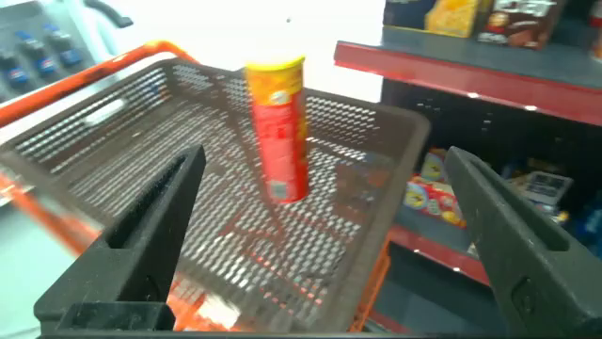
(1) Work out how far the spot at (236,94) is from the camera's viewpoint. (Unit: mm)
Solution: 602 mm
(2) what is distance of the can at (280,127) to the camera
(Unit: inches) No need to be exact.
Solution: 15 in
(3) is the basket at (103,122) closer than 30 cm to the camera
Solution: no
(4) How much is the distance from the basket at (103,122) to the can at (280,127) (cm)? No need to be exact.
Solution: 38 cm
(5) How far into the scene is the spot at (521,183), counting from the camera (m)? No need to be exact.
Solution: 0.66 m
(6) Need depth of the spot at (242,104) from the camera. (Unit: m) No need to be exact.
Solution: 0.60 m
